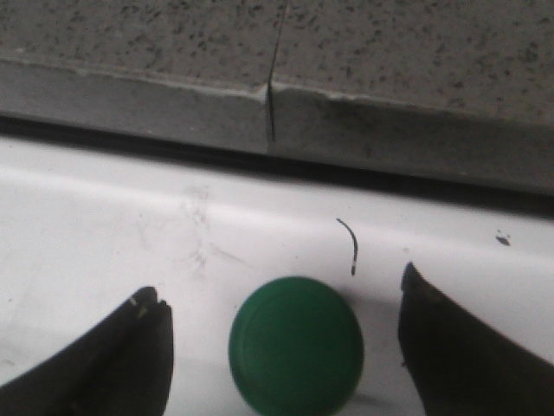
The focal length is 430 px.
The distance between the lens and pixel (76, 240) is 0.208m.
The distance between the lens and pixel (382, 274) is 0.200m.
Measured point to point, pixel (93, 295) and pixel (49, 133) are 0.090m apart.
